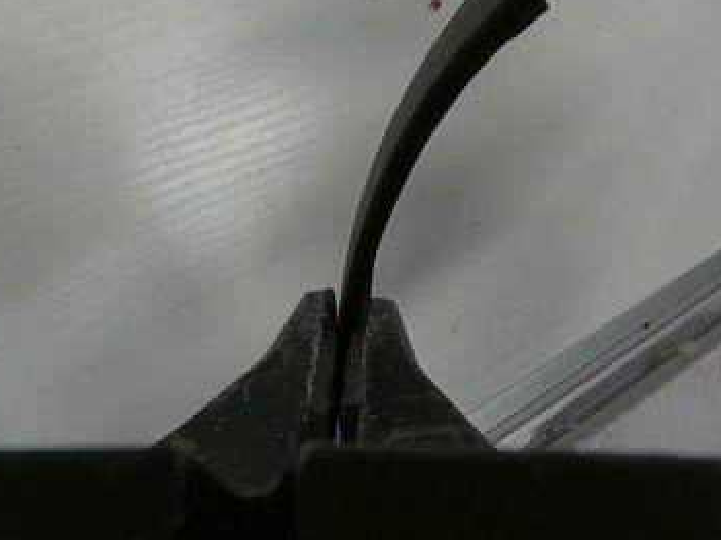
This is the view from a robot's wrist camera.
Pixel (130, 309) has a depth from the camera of 9.1in.
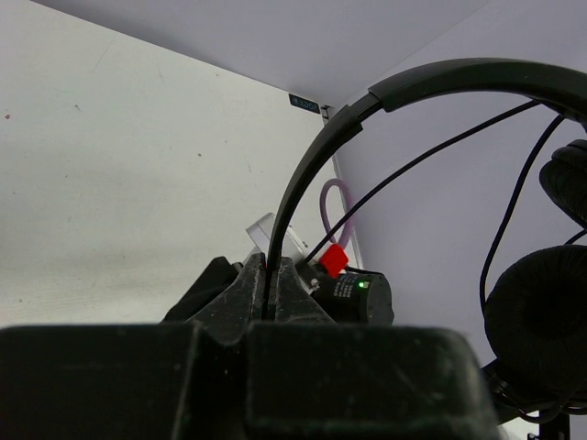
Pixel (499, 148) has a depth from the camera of 28.1in.
